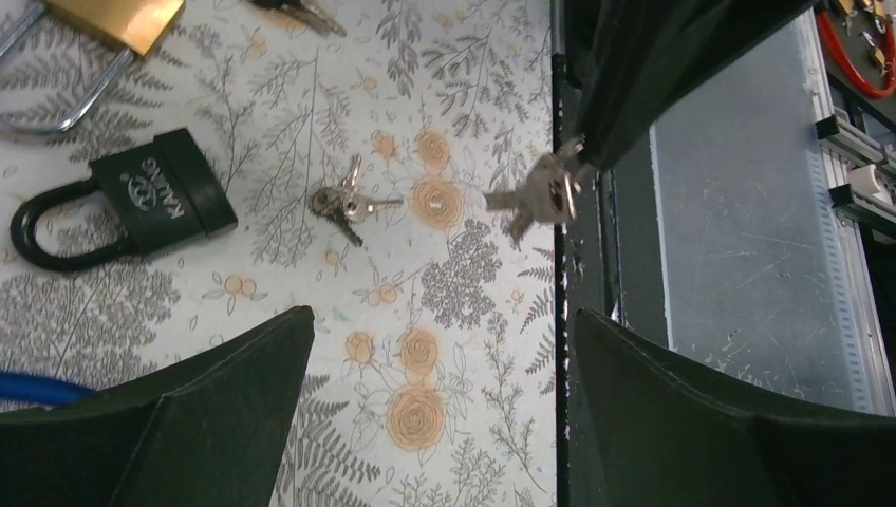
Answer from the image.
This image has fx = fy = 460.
Q: Which direction, right or left in the image, do you nudge the key at pixel (324, 25) to move it nearer the black padlock at pixel (156, 182)? Format: JSON
A: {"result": "left"}
Q: Suppose someone at the camera is told the black padlock at pixel (156, 182) is rightward of the key at pixel (324, 25). Were they told the truth? Format: JSON
A: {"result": "no"}
Q: If the right half of the photo were blacked out, could you still see the brass padlock at pixel (129, 23)? Format: JSON
A: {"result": "yes"}
Q: If this image were split down the middle into two tiles, which tile would lack the brass padlock at pixel (129, 23), left or right? Format: JSON
A: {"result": "right"}
